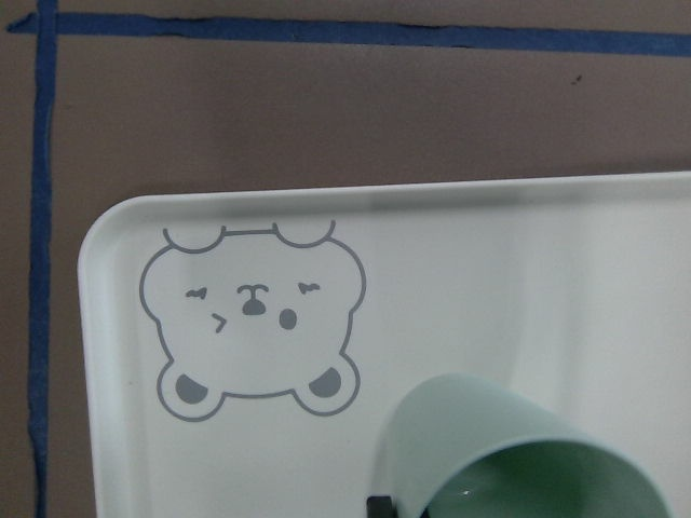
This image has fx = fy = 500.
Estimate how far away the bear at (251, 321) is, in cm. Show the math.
Physical size: about 9.2 cm
Endpoints: (152, 325), (353, 317)
Apparent size = sqrt((353 - 152)^2 + (325 - 317)^2) = 201 px
Depth = focal length * physical size / apparent size = 500 * 9.2 / 201 = 22.9 cm
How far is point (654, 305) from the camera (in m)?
0.23
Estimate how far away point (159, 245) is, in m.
0.23
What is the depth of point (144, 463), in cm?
23.0
